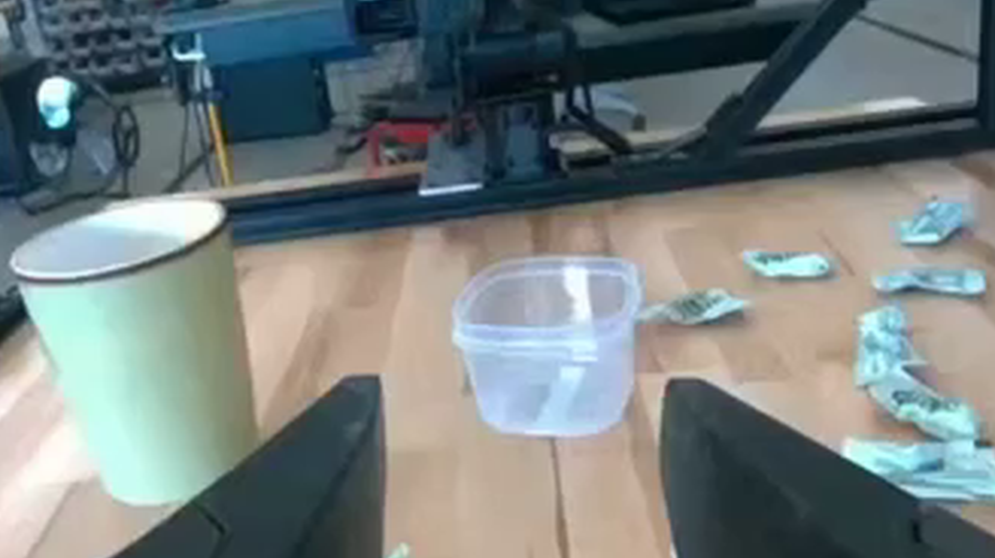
Question: Does dragging the mug leftward take it away from the middle of the image?
Answer: Yes

Question: Compared with panning right, does panning the camera left carry less or more chance of the mug blocking the middle of the view?
Answer: More

